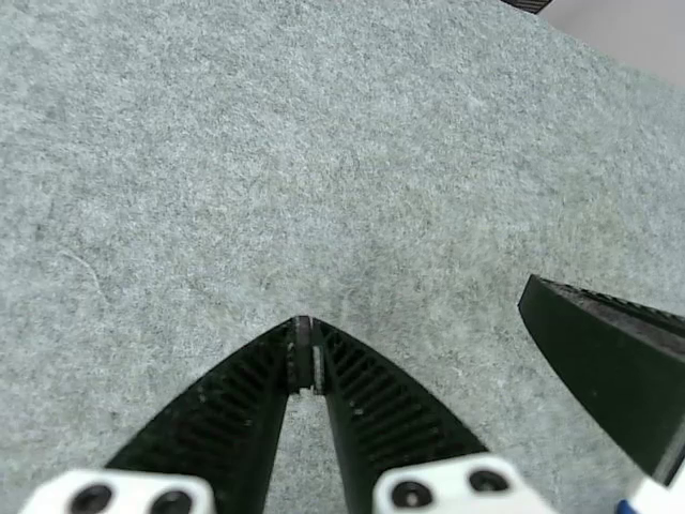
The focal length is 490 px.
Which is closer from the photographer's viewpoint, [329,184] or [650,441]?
[650,441]

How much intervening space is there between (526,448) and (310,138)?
0.732ft

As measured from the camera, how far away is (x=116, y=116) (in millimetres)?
252

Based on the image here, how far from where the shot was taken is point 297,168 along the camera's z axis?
0.923ft

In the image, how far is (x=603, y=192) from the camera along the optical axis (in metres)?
0.37

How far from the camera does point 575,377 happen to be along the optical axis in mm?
125

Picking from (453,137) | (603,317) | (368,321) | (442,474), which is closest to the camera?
(442,474)

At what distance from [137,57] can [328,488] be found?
9.68 inches

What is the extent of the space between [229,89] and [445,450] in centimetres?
24.5

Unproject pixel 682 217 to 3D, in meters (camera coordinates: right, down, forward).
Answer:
(0.290, -0.027, 0.402)

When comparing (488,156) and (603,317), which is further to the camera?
(488,156)

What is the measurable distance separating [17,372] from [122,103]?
0.14m

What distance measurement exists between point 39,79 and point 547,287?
25.1 centimetres

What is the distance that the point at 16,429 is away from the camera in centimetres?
20.1

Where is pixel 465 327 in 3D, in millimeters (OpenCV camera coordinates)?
(82, 46, 296)

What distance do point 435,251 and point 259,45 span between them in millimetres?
165

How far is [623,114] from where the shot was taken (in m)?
0.41

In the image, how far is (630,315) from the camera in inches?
4.85

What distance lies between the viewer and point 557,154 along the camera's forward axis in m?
0.37

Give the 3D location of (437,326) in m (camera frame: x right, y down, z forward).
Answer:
(0.064, 0.044, 0.289)

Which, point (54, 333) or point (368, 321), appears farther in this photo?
point (368, 321)

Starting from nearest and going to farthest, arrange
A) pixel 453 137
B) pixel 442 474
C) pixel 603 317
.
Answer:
1. pixel 442 474
2. pixel 603 317
3. pixel 453 137

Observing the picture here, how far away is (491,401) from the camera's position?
28.9 centimetres
